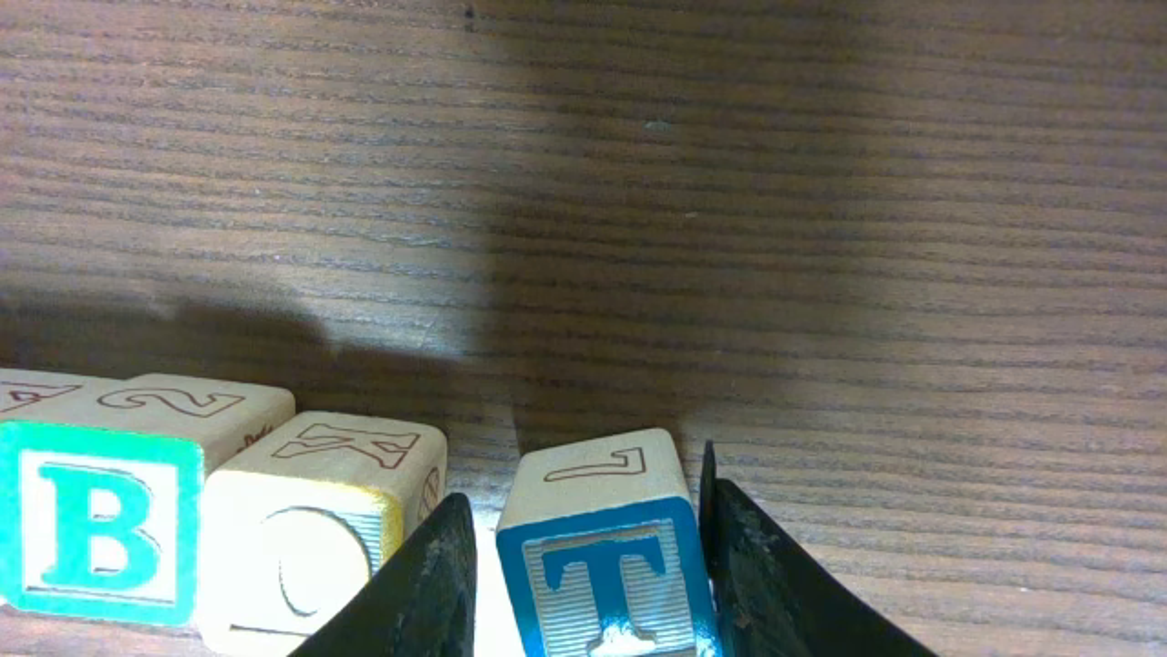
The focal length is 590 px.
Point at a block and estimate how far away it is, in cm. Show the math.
Pixel: (602, 559)
Opposite edges: (505, 578), (697, 538)
Size in pixels = sqrt((697 - 505)^2 + (578 - 538)^2) = 196 px
True size ≈ 2.7 cm
Depth = focal length * true size / size in pixels = 590 * 2.7 / 196 = 8.1 cm
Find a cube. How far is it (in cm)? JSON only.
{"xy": [112, 453], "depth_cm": 8.5}
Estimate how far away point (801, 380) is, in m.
0.113
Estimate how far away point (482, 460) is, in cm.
11.6
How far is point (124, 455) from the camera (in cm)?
8.5
